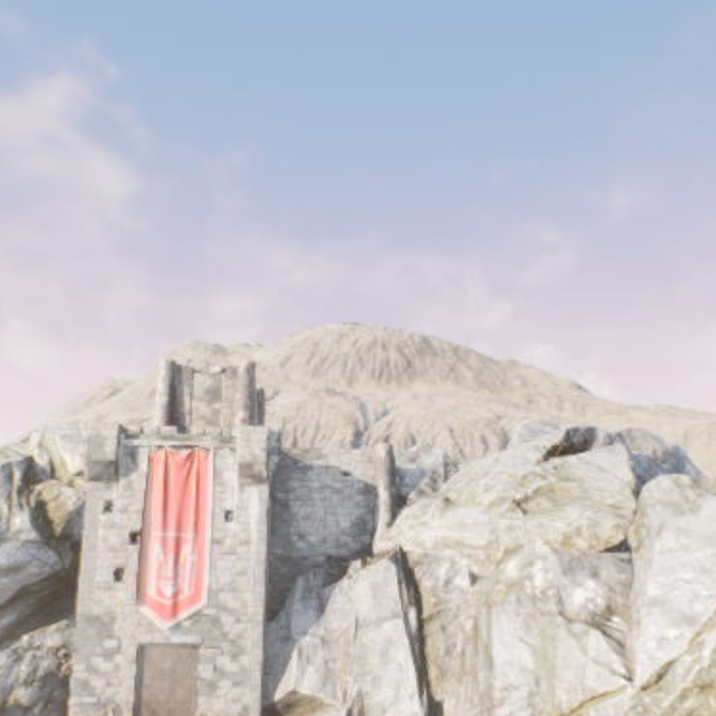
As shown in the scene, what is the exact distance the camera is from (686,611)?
19298mm

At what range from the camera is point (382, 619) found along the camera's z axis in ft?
92.7

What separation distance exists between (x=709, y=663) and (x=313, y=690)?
17.1 meters

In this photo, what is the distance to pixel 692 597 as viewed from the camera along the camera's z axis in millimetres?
19570

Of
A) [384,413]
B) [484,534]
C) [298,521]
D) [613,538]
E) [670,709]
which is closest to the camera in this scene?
[670,709]

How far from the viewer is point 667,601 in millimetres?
19883

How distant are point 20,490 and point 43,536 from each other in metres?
2.95

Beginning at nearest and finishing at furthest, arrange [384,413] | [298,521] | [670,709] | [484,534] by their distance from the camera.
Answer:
[670,709] < [484,534] < [298,521] < [384,413]

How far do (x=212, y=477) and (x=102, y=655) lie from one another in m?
9.99

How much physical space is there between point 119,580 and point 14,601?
220 inches

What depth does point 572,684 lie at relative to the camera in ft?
66.2

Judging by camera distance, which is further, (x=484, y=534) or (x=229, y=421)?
(x=229, y=421)

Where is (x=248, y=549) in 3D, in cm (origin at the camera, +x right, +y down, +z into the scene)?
(-550, 974, 2946)

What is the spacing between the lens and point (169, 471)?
99.6ft

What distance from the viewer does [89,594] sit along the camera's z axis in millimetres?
28322

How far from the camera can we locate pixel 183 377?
37.5m

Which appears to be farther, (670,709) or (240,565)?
(240,565)

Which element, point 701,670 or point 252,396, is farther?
point 252,396

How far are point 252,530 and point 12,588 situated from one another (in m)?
12.2

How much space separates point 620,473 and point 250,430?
18.5 meters

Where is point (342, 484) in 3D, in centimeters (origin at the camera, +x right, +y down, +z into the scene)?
(-89, 733, 3373)

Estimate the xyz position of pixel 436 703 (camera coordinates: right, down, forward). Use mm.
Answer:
(3495, 15440, 25122)

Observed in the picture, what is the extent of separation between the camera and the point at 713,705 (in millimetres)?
17223
